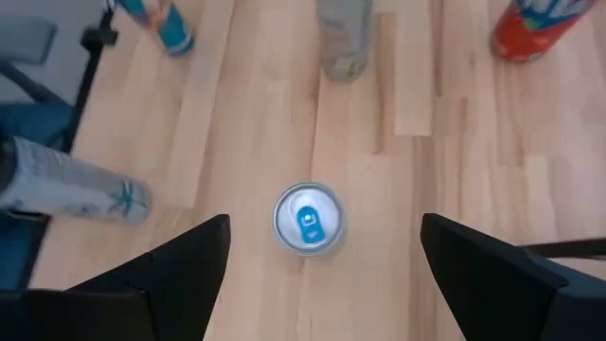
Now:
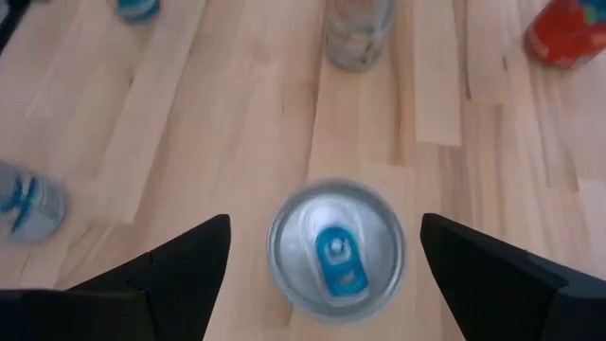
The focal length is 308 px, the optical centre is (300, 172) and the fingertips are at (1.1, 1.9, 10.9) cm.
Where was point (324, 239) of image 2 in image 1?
[301, 214]
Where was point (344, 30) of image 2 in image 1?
[332, 55]
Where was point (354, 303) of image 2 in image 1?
[317, 245]
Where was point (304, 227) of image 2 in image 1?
[291, 209]
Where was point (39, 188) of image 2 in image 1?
[134, 188]
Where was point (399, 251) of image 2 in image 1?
[341, 219]
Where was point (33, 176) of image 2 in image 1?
[129, 180]
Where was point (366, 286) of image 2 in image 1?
[323, 237]
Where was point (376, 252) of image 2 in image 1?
[329, 219]
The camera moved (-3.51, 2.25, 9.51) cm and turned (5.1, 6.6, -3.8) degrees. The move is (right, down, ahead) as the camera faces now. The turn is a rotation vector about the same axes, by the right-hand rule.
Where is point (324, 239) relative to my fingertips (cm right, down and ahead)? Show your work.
Match in image 1: (301, 214)
Lens distortion: small
Without the rotation = (301, 214) rotated by (-5.1, -6.6, 3.8) degrees = (261, 242)
Shift in x = 261 − 324 = -63 px
Pixels from centre = 261 − 300 = -39 px
Depth = (focal length × move right − pixels from centre × move ahead) ÷ shift = (308 × (-3.51) − (-39) × 9.51) ÷ (-63) = (-1081.08 − (-370.89)) ÷ (-63) = -710.19 ÷ (-63) = 11.3 cm
Right of the camera = (x − centre x) × depth ÷ focal length = (324 − 300) × 11.3 ÷ 308 = 0.9 cm
Down from the camera = (y − centre y) × depth ÷ focal length = (239 − 172) × 11.3 ÷ 308 = 2.5 cm
Offset = (right, down, depth) − fingertips = (0.9, 2.5, 11.3) − (1.1, 1.9, 10.9) = (-0.2, 0.6, 0.4) cm
Between the fingers? yes
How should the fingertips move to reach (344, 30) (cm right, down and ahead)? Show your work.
Match in image 1: (332, 55)
Lens distortion: small
Without the rotation = (332, 55) rotated by (-5.1, -6.6, 3.8) degrees = (303, 87)
Shift in y = 87 − 30 = 57 px
Pixels from centre = 87 − 172 = -85 px
Depth = (focal length × move down − pixels from centre × move ahead) ÷ shift = (308 × 2.25 − (-85) × 9.51) ÷ 57 = (693 − (-808.35)) ÷ 57 = 1501.35 ÷ 57 = 26.3 cm
Right of the camera = (x − centre x) × depth ÷ focal length = (344 − 300) × 26.3 ÷ 308 = 3.8 cm
Down from the camera = (y − centre y) × depth ÷ focal length = (30 − 172) × 26.3 ÷ 308 = -12.1 cm
Offset = (right, down, depth) − fingertips = (3.8, -12.1, 26.3) − (1.1, 1.9, 10.9) = (2.7, -14.0, 15.4) cm
Between the fingers? no
